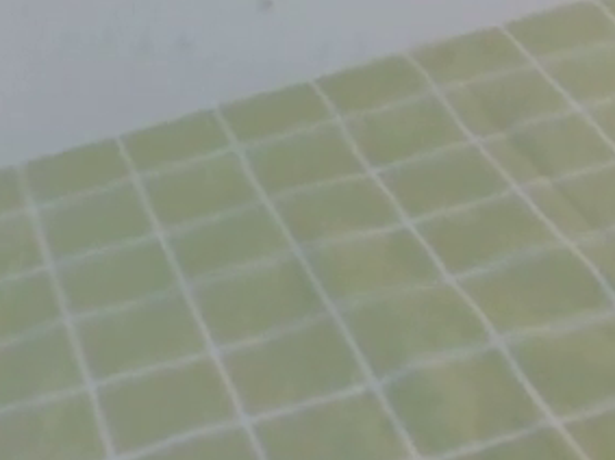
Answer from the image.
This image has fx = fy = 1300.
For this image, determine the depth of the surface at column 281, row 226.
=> The depth is 0.562 meters.
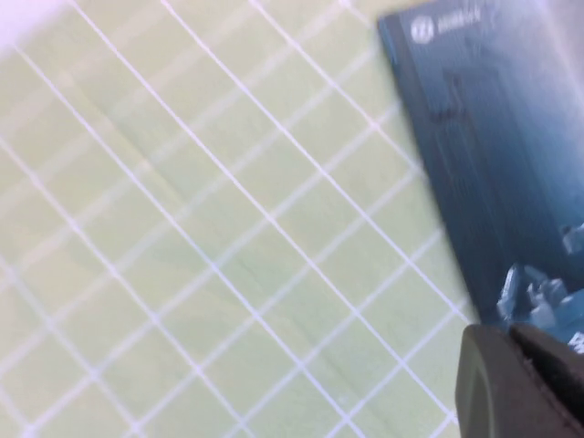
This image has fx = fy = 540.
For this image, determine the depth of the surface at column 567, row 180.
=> The depth is 0.364 meters.
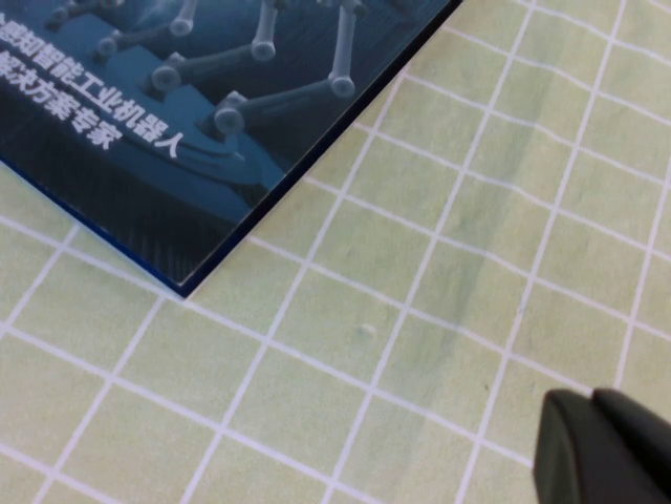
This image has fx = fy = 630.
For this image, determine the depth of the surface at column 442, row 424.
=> The depth is 0.256 meters.
